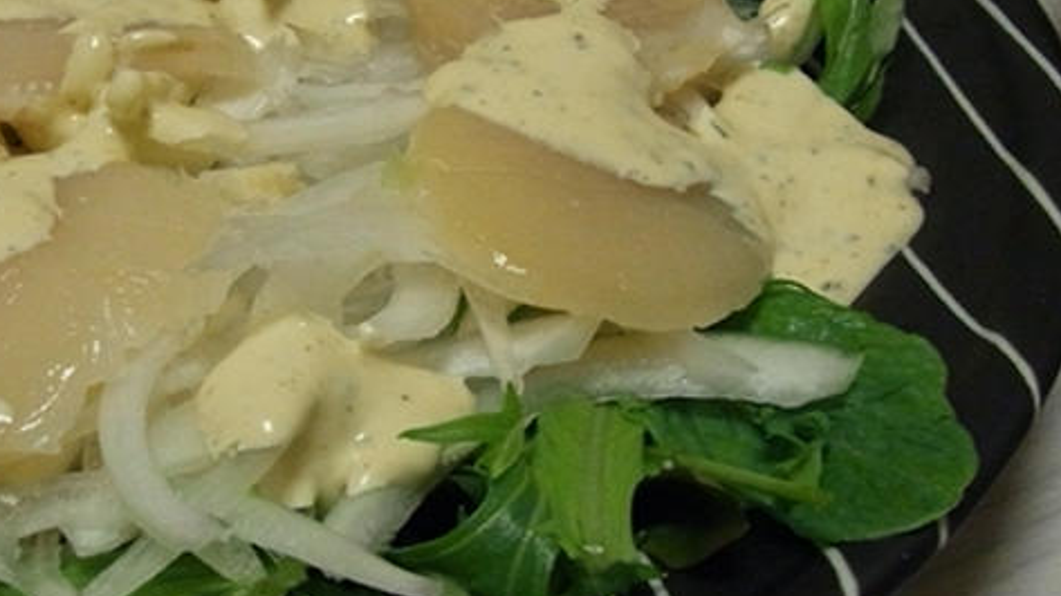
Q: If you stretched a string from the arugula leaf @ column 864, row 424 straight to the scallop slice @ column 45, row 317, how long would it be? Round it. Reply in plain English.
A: Around 11 cm, point to point.
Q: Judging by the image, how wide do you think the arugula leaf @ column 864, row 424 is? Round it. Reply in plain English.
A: roughly 4 cm
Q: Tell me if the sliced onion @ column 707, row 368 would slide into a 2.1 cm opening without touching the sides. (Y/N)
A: Y.
